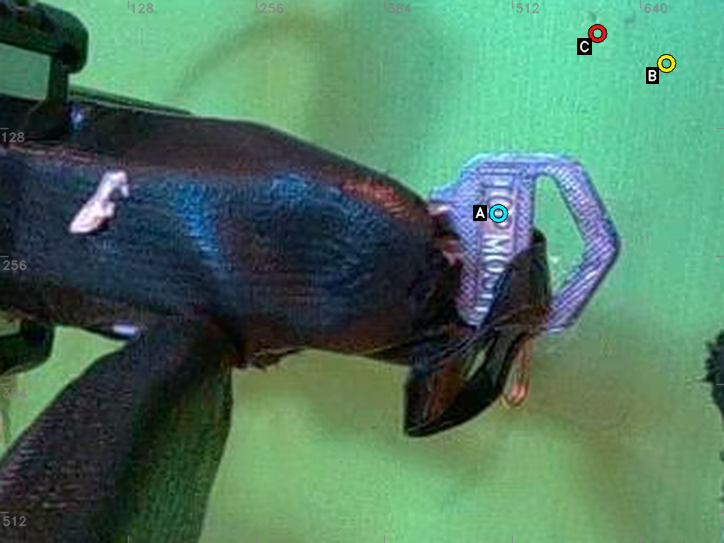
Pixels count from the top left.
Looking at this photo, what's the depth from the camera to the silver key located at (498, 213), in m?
0.107
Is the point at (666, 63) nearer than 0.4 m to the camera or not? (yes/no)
yes
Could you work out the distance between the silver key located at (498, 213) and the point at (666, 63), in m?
0.090
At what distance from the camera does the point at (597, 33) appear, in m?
0.185
